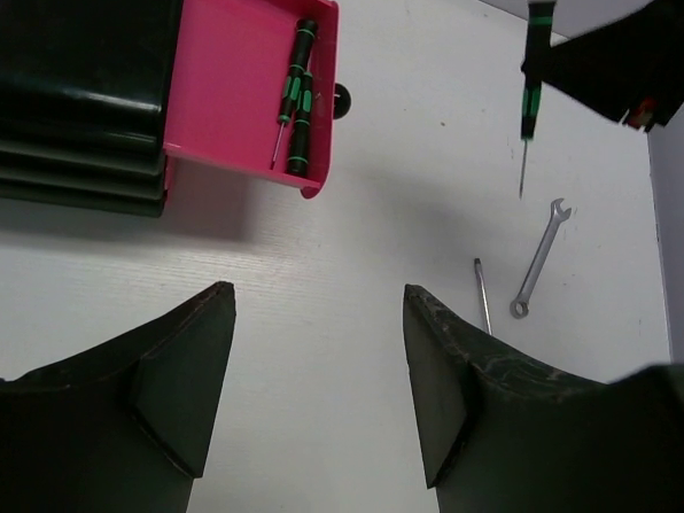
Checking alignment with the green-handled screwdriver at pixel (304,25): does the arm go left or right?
left
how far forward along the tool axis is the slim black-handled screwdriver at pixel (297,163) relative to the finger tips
~18.9 cm
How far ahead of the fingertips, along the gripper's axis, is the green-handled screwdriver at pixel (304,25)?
~30.4 cm
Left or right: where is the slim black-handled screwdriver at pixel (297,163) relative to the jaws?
left
